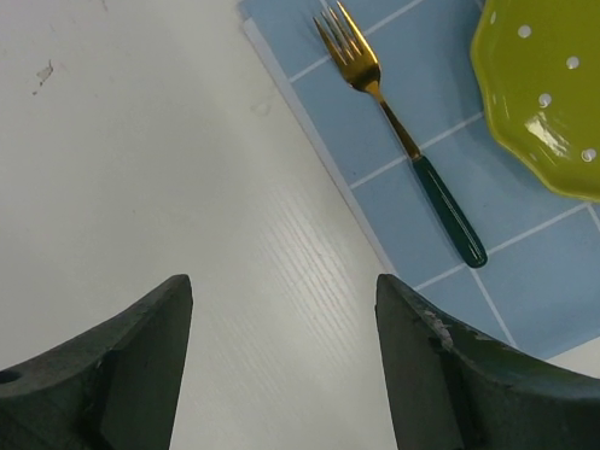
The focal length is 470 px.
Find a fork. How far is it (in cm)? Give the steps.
Position in the image: (349, 50)
Opposite edges: (326, 11), (481, 265)
Size in the image = √((481 − 326)² + (265 − 11)²) = 298 px
Actual size ≈ 19.4 cm
Distance = focal length × actual size ÷ size in the image = 470 × 19.4 ÷ 298 = 30.6 cm
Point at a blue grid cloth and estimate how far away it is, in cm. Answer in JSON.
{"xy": [575, 272], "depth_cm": 30.2}
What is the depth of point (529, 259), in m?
0.31
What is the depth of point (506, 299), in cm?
31.2
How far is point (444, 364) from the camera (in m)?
0.08
